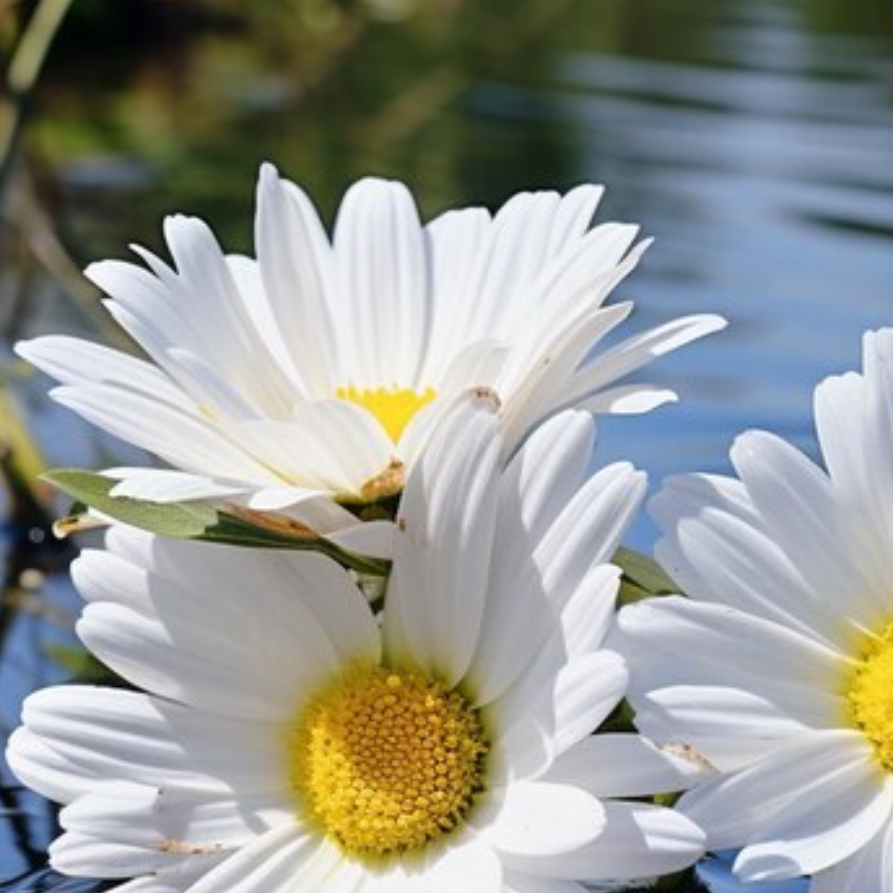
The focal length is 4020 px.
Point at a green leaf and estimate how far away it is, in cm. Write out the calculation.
Location: (206, 520)
Edge pixels: (45, 478), (385, 564)
Size in the image = √((385 - 45)² + (564 - 478)²) = 351 px
Real size ≈ 3.2 cm
Depth = focal length × real size / size in the image = 4020 × 3.2 / 351 = 36.6 cm
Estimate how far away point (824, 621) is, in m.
0.383
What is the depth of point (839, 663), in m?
0.383
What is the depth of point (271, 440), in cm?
36.6
